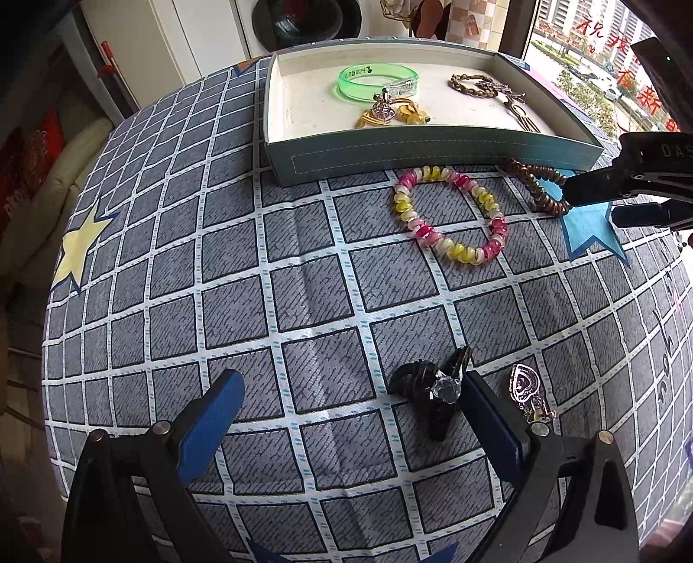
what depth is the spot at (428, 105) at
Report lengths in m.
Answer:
~0.183 meters
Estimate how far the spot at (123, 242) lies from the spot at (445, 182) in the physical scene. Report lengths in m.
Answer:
~0.247 meters
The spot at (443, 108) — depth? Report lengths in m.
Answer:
~0.181 meters
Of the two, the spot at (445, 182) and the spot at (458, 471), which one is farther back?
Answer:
the spot at (445, 182)
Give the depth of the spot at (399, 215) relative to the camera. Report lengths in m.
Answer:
~0.146 meters
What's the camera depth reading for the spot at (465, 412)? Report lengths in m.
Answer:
~0.096 meters
